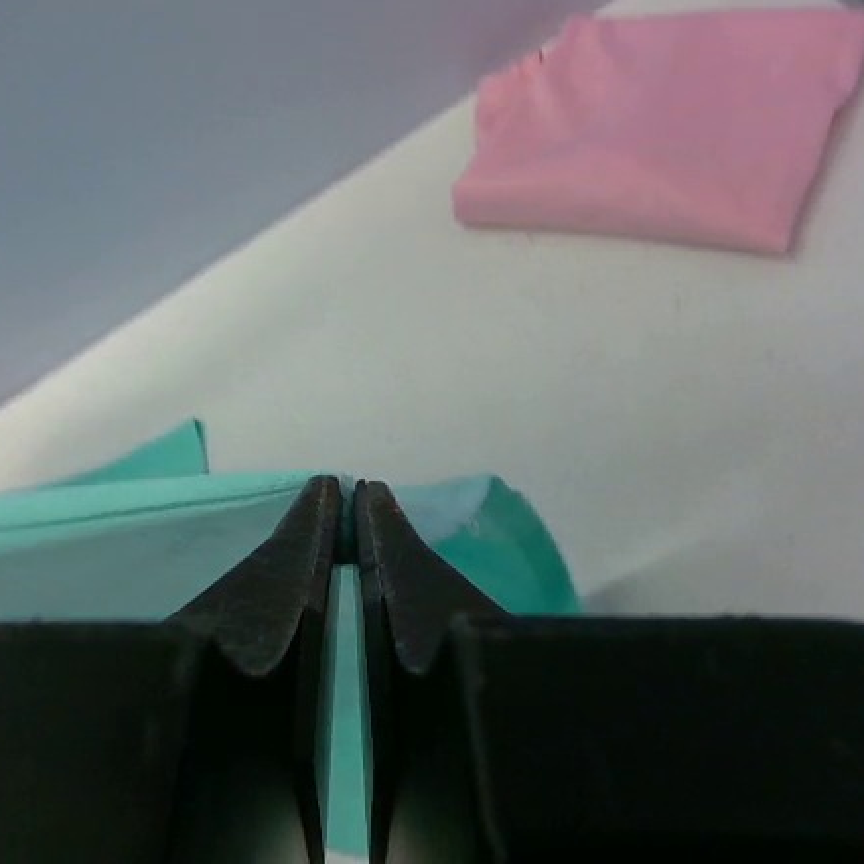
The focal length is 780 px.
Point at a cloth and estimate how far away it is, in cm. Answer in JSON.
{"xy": [679, 129], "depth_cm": 50.7}
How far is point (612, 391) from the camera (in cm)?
48.6
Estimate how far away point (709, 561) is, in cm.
41.6
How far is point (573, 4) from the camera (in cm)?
62.4
